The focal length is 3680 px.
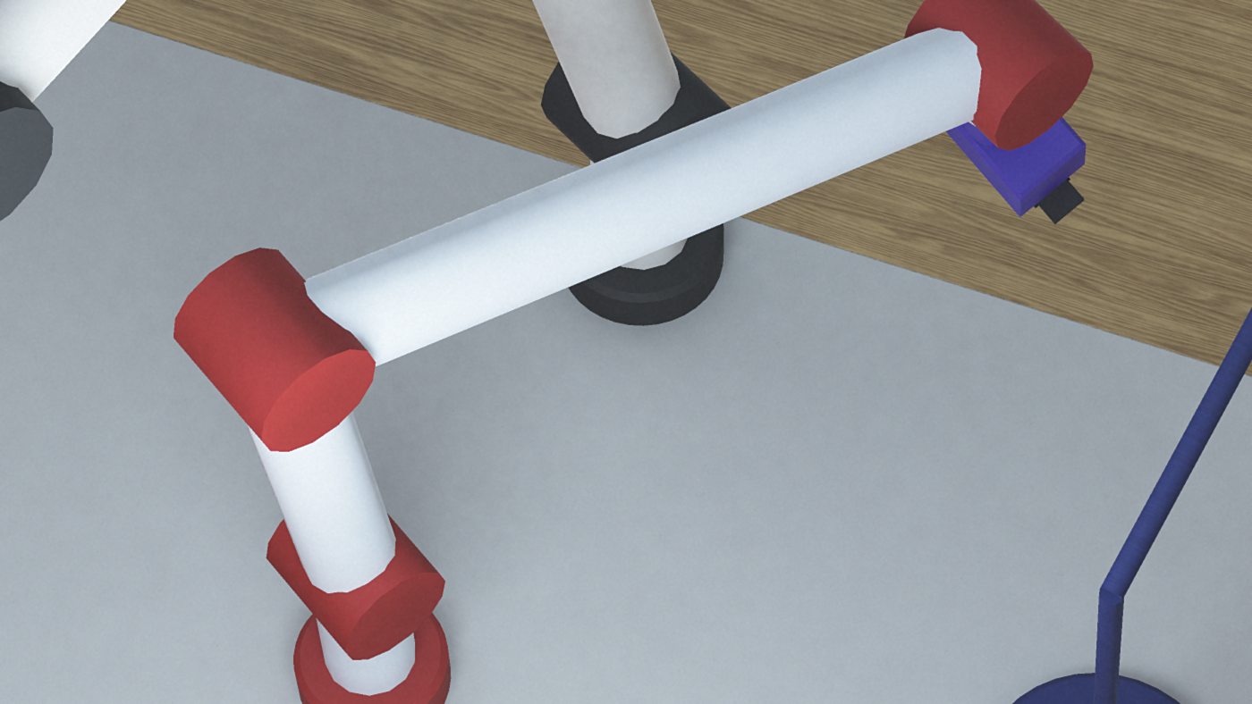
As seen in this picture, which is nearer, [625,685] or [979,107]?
[979,107]

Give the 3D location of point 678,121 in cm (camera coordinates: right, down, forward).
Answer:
(2.9, -12.9, 205.5)

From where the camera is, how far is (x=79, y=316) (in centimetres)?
222.6

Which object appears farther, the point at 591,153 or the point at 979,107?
the point at 591,153

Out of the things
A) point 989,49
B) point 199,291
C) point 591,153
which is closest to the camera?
point 199,291

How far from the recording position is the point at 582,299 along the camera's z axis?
2215 millimetres

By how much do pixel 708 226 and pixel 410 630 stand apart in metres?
0.316

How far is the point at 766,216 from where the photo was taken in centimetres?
310.3

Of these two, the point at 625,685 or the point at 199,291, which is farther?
the point at 625,685

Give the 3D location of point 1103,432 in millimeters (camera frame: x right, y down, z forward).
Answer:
(282, 48, 2175)

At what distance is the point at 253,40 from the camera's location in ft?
10.504

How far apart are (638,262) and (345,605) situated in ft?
1.137

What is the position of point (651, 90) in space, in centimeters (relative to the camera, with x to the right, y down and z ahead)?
(1.4, -14.4, 202.8)

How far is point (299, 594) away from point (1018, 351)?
1.604 feet

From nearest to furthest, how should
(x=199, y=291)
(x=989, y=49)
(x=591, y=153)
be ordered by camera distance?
(x=199, y=291) → (x=989, y=49) → (x=591, y=153)

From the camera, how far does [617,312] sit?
220.2cm

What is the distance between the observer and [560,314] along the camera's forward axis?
7.289 feet

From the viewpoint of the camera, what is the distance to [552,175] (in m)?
2.272

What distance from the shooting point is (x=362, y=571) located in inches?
75.79

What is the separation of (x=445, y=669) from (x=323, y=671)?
2.70 inches

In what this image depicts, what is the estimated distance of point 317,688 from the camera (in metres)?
2.061

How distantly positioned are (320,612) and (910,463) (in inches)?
15.64

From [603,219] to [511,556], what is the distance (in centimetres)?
40.7
